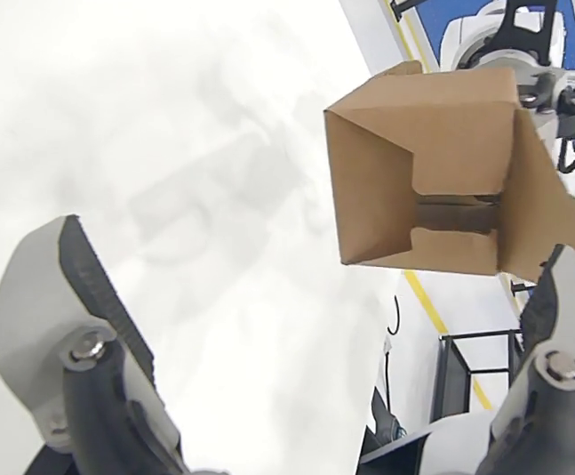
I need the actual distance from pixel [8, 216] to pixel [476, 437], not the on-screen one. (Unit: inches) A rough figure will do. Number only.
24
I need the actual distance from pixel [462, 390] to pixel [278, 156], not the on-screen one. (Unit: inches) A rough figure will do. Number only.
90
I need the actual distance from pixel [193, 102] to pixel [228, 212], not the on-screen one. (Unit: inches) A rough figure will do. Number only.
4
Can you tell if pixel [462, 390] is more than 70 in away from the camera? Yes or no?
yes
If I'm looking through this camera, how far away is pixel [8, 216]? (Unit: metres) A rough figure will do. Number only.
0.24
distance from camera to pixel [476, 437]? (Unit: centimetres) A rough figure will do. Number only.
58
